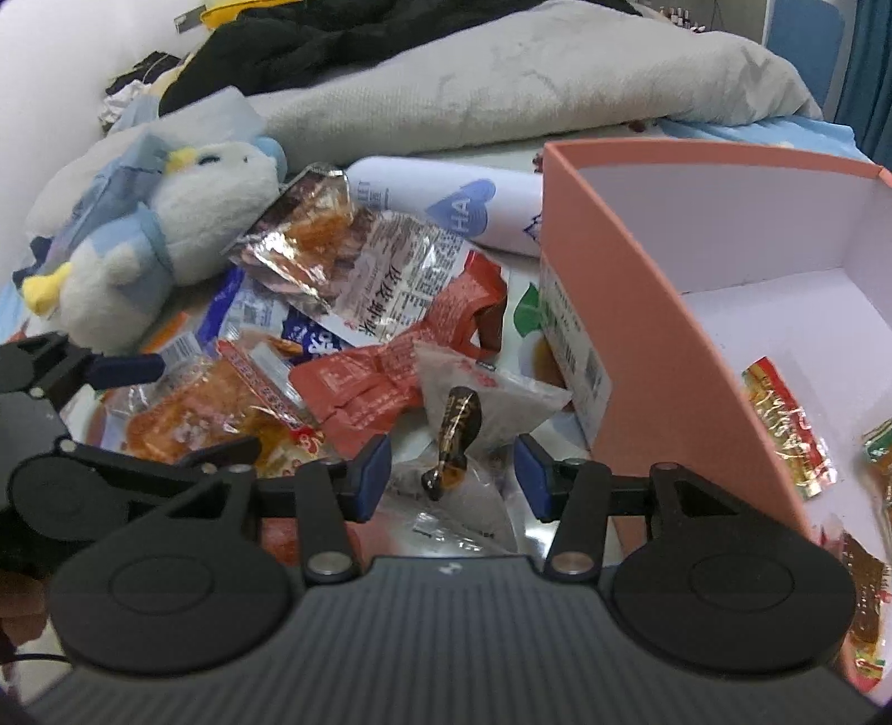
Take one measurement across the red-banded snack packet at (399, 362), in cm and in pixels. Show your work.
Actual size ~ 11.6 cm
Edge pixels: (315, 417), (506, 294)
Apparent size = sqrt((506 - 315)**2 + (417 - 294)**2) = 227 px
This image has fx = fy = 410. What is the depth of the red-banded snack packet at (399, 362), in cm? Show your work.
Depth = focal length * actual size / apparent size = 410 * 11.6 / 227 = 21.0 cm
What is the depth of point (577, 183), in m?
0.142
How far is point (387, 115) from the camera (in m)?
0.358
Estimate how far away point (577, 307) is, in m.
0.173
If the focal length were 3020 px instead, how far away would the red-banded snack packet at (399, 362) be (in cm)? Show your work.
Depth = focal length * actual size / apparent size = 3020 * 11.6 / 227 = 154.3 cm
